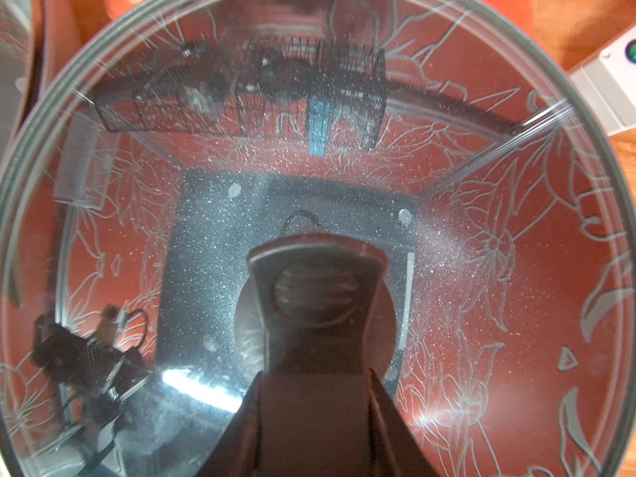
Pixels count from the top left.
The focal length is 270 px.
pixel [619, 451] camera range (mm):
127
pixel [72, 250] camera distance (mm):
145
depth to pixel [20, 428] (mm):
123
lens-to-pixel [43, 447] distance (mm):
126
direct distance pixel [14, 436]–pixel [43, 447] (mm):
13
pixel [314, 400] camera range (mm):
73
range to pixel [14, 436] (mm):
121
